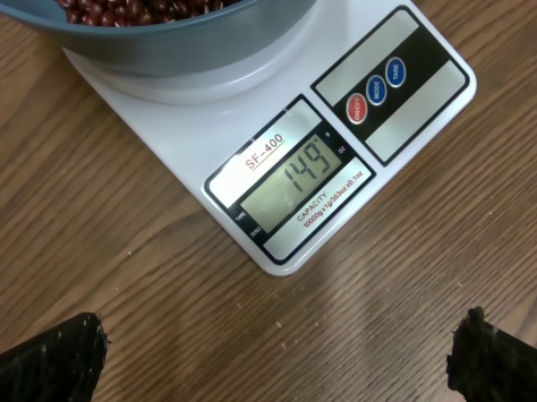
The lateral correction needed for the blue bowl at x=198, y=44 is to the left.
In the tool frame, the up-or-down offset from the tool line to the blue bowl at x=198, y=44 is 6.7 centimetres up.
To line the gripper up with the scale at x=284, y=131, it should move 0.1 centimetres to the right and 2.5 centimetres up.
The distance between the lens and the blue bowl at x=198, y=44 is 12.0 centimetres.
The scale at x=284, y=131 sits 18.1 centimetres from the camera.
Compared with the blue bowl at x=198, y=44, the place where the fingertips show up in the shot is lower.
